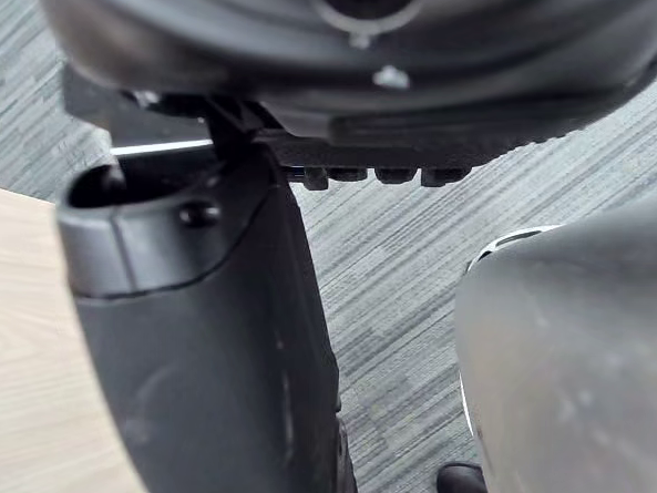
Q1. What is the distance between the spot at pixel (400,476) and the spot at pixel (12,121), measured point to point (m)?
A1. About 1.496 m apart.

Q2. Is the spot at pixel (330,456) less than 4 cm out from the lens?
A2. Nope

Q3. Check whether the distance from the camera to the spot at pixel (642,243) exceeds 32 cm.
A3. Nope

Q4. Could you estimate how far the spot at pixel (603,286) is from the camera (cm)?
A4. Around 14.2 cm.

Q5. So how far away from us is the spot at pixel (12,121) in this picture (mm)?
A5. The depth is 1109 mm.

